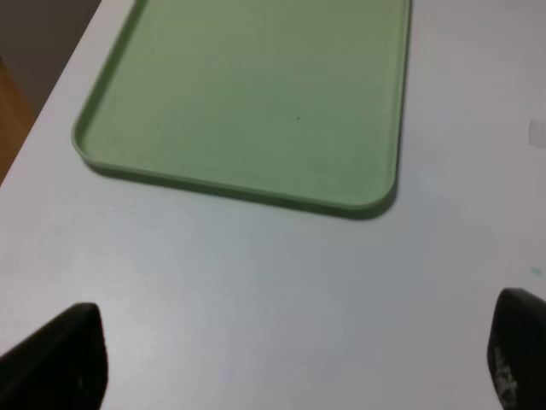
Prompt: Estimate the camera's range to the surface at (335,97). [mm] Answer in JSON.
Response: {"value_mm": 473}

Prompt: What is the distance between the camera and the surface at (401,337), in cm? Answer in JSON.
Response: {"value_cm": 36.2}

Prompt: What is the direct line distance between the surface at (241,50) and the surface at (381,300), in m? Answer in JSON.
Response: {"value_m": 0.274}

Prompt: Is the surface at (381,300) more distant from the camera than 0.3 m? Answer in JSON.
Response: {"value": true}

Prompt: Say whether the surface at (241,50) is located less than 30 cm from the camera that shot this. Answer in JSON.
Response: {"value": false}

